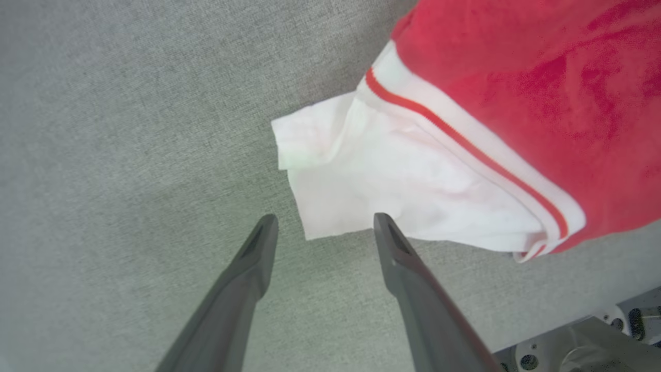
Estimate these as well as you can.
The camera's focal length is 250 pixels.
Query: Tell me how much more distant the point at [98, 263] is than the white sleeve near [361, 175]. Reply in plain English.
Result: The point at [98, 263] is more remote from the camera than the white sleeve near [361, 175] by 3.3 centimeters.
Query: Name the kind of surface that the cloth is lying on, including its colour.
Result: Grey fabric-like surface
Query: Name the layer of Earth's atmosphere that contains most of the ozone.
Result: The stratosphere
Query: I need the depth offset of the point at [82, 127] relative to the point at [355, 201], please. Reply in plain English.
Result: Seen from the camera, the point at [82, 127] lies further off than the point at [355, 201] by about 2.6 centimeters.
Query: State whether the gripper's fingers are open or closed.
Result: Open
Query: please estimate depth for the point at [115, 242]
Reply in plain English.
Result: The point at [115, 242] is at a depth of 15.7 centimeters.
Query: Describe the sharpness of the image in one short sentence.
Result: The image is slightly soft and grainy.
